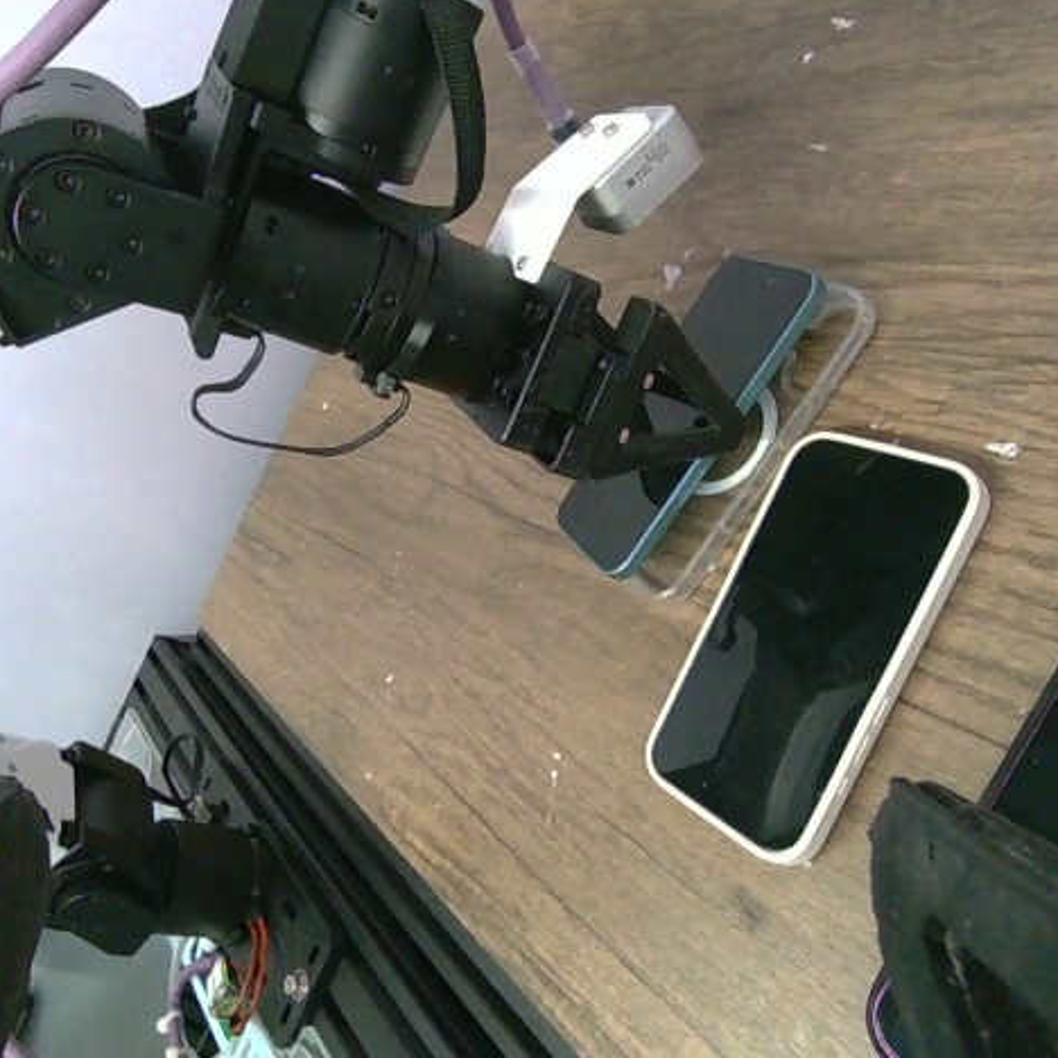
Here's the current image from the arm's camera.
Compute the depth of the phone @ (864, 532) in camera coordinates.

About 31.3cm

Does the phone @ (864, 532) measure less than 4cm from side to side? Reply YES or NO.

NO

